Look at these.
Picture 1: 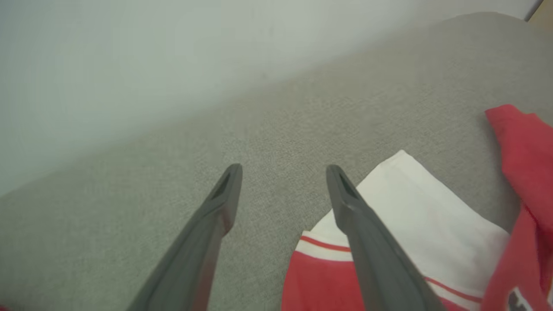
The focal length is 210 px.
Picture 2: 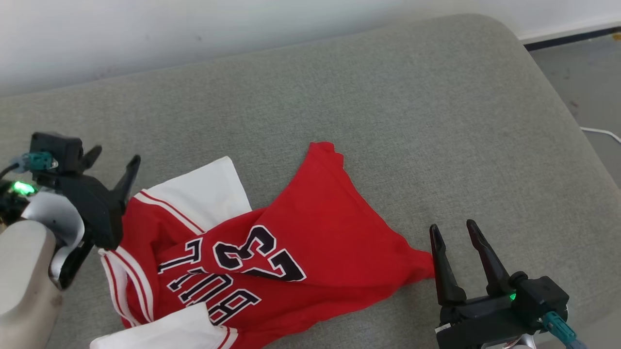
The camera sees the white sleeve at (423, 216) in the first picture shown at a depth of 6.7 in.
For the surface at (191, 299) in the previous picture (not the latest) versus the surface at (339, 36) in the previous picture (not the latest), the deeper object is the surface at (339, 36) in the previous picture (not the latest).
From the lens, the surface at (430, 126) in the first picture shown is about 8.9 in away.
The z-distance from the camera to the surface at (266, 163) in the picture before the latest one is 8.4 in.
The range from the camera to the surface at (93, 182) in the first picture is 8.8 in.
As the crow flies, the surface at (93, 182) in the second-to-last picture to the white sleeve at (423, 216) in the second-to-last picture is 12.9 in.
